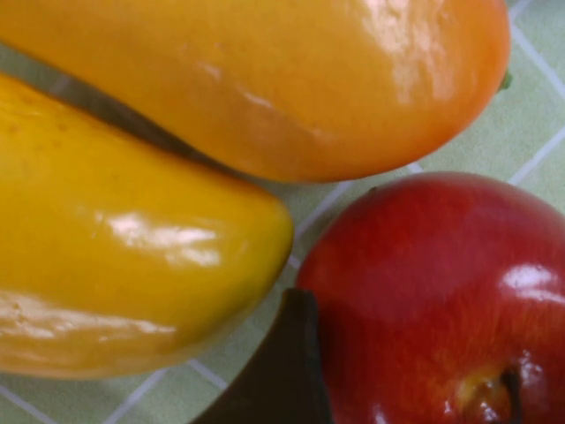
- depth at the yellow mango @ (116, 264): 112 mm.
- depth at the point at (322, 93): 102 mm.
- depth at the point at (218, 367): 44 mm.
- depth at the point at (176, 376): 43 mm.
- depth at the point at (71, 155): 112 mm.
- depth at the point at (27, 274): 109 mm.
